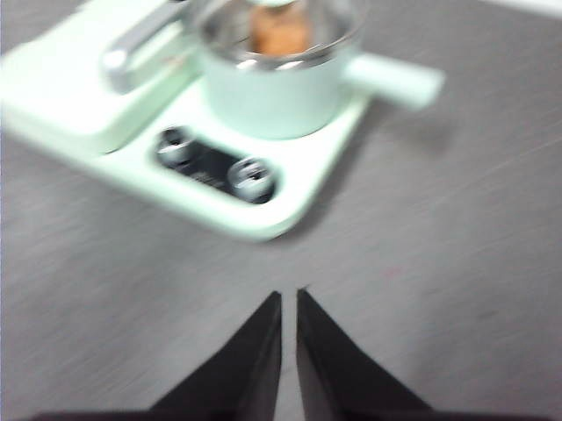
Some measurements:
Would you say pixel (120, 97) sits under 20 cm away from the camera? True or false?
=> false
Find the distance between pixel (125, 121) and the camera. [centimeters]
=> 37.4 cm
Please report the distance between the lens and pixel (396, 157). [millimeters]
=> 457 mm
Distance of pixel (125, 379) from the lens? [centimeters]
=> 31.8 cm
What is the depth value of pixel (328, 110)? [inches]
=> 15.4 in
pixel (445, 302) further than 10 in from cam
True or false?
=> true
